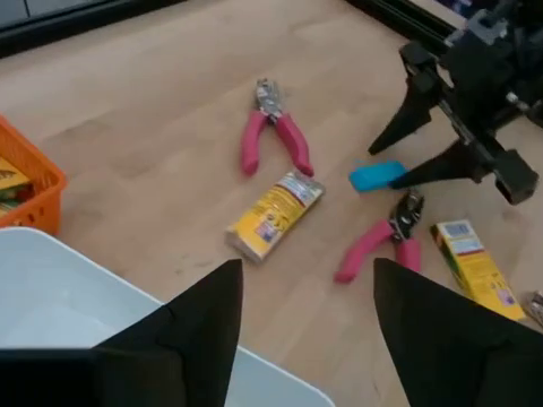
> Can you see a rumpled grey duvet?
No.
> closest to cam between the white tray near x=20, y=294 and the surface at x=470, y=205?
The white tray near x=20, y=294.
